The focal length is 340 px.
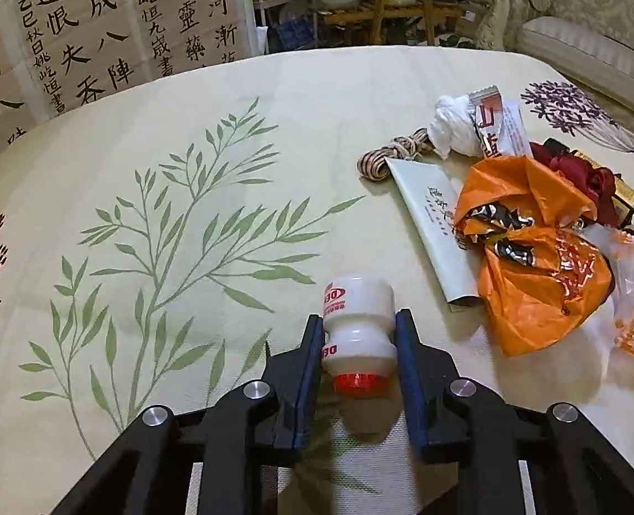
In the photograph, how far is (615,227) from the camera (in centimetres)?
13.1

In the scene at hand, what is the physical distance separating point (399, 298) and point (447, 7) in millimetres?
1268

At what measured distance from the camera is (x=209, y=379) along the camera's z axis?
0.405ft

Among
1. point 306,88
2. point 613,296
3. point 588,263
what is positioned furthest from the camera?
point 306,88

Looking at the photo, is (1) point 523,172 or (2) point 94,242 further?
(2) point 94,242

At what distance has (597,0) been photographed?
924mm

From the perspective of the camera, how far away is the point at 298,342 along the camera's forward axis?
0.424ft

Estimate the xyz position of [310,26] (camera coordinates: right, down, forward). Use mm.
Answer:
(-53, -935, 1159)

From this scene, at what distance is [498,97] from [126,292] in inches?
8.49

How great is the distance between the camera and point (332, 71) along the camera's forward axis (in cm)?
27.8

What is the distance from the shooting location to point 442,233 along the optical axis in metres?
0.136

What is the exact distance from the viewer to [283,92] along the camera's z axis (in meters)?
0.259

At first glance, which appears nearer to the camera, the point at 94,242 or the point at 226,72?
the point at 94,242

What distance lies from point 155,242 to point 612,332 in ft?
0.757

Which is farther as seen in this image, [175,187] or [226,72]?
[226,72]

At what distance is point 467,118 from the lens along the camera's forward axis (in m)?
0.160

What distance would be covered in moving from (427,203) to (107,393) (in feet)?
0.550

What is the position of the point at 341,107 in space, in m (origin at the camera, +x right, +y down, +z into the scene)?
(0.016, -0.109, 0.233)

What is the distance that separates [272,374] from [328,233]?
8.4 centimetres

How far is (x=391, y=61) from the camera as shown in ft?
0.932

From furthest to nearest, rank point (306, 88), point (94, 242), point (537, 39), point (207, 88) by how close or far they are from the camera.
point (537, 39) > point (207, 88) > point (306, 88) > point (94, 242)

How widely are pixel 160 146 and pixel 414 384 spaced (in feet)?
0.785

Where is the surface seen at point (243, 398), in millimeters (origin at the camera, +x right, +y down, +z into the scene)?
(-19, 35, 78)
